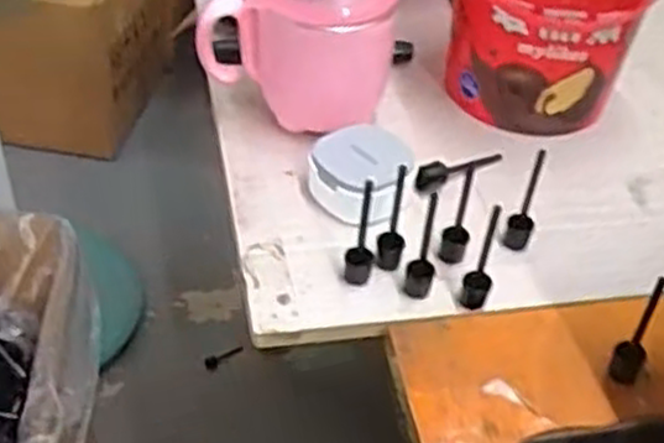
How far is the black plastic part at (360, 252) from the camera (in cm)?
45.4
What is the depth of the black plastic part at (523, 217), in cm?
48.5
